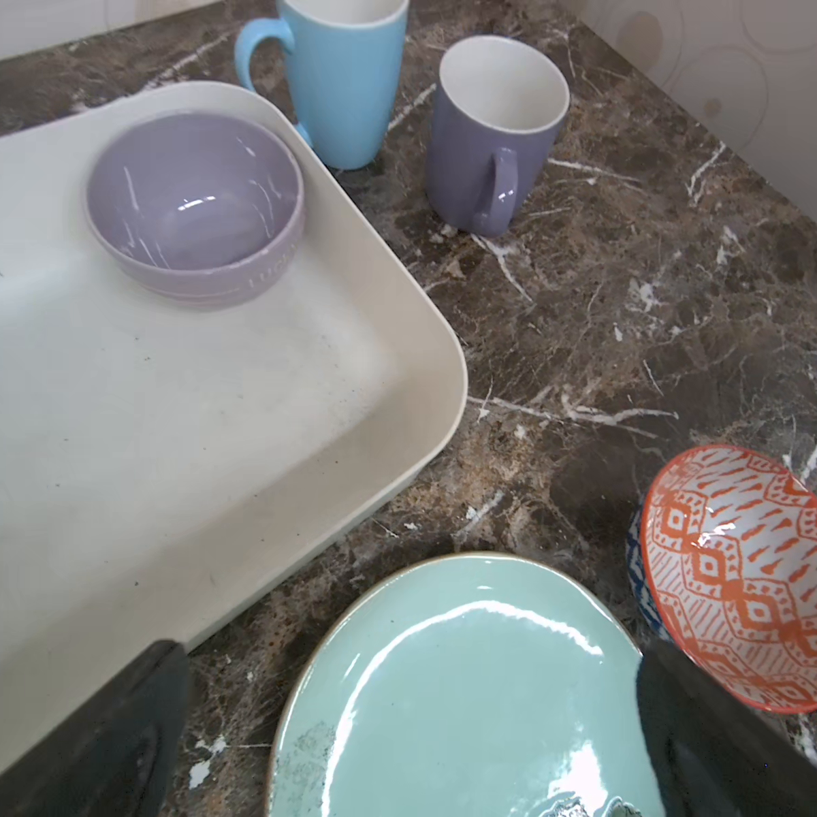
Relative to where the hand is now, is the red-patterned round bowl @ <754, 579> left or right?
From what I can see, right.
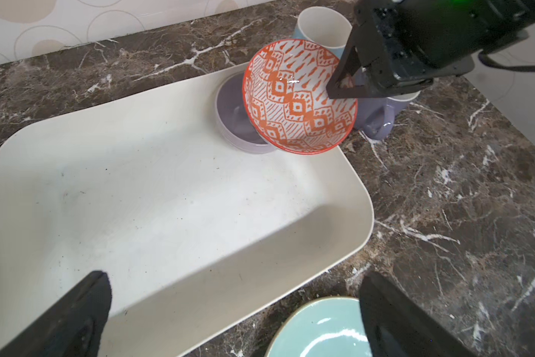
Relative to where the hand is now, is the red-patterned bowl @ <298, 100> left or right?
From what I can see, right.
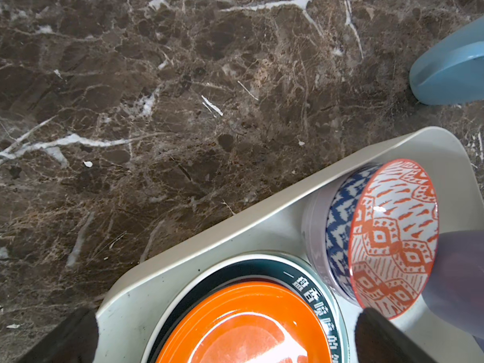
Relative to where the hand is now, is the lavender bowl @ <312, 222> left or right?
From what I can see, right.
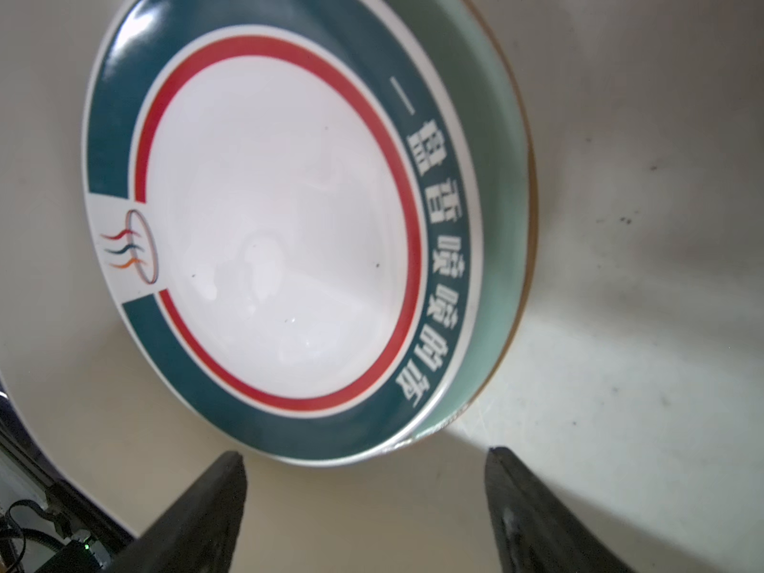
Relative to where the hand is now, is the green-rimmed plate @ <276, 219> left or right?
From what I can see, left.
